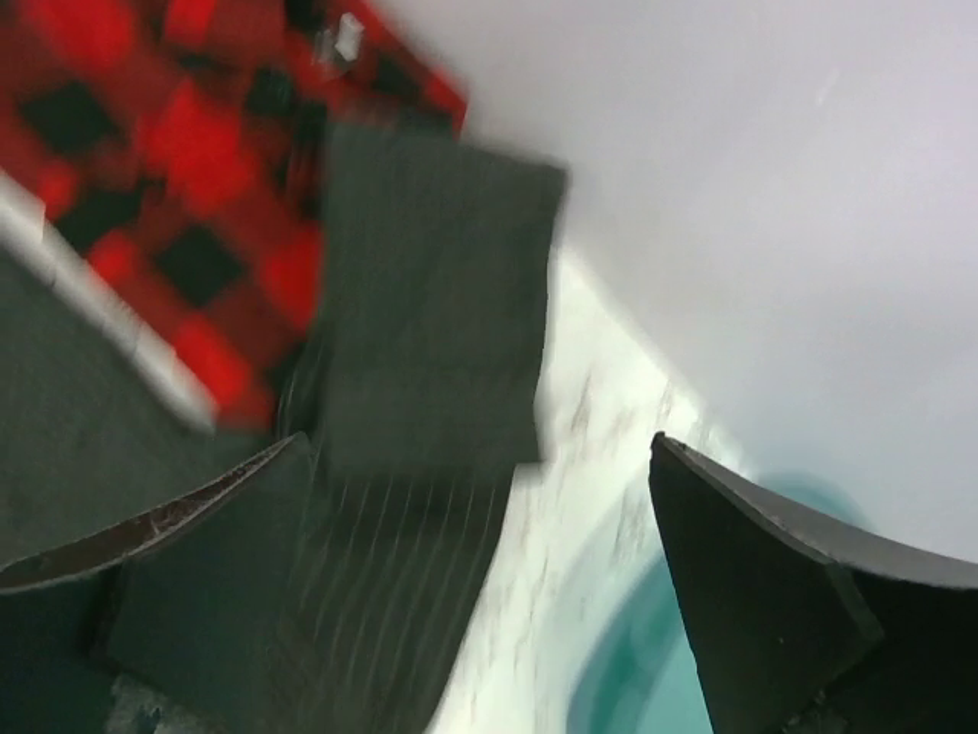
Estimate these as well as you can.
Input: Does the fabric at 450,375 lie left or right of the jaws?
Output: left
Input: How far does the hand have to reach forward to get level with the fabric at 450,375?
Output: ~0.133 metres
